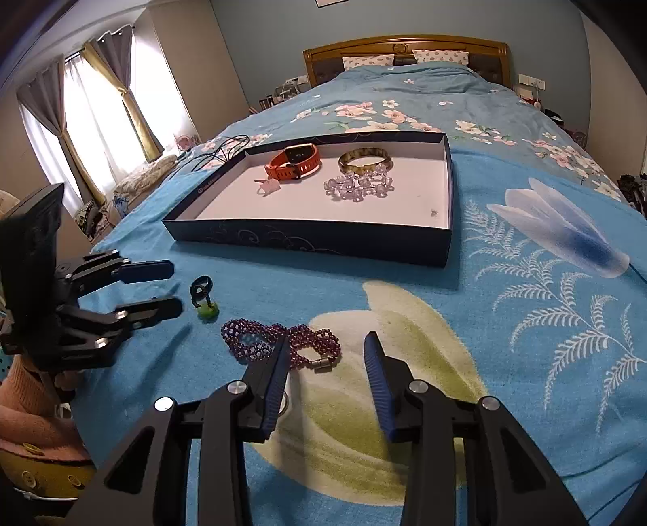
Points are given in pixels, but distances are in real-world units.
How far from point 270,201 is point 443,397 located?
0.807 feet

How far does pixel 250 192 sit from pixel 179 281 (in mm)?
143

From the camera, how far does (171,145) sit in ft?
6.614

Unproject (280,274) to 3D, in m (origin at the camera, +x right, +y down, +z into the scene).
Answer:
(-0.032, -0.004, 0.181)

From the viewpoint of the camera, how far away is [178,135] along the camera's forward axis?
2.016m

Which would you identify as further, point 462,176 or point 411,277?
point 462,176

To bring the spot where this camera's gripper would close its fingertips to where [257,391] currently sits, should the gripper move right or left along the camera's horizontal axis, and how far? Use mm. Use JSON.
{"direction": "left", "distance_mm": 25}

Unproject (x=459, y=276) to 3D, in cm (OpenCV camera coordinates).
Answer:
(8.6, -0.2, 14.2)

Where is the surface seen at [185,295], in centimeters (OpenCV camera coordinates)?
(-12.3, 1.4, 19.4)

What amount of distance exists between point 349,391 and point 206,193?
306 millimetres

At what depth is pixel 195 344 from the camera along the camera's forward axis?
15.7 centimetres

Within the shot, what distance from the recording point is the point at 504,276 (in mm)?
132

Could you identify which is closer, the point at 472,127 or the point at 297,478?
the point at 297,478

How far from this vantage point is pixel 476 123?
576 millimetres

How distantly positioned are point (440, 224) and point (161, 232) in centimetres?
34.2

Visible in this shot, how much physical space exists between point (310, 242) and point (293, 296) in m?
0.042

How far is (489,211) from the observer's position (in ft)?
0.565

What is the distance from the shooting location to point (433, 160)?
0.803 ft

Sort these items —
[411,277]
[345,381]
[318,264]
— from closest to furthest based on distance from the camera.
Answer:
[345,381], [411,277], [318,264]

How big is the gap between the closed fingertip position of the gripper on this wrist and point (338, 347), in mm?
7

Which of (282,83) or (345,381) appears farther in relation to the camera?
(282,83)

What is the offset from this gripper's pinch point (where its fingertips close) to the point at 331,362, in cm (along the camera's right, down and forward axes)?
(0.3, 0.7, -0.2)

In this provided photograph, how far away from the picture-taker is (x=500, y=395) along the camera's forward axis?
90 millimetres

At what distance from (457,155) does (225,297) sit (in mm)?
286

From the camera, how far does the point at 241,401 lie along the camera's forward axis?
7.1 centimetres

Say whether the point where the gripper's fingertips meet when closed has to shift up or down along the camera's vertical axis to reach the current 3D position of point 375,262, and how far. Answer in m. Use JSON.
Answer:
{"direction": "up", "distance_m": 0.049}

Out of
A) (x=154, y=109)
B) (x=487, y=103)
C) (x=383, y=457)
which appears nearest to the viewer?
(x=383, y=457)
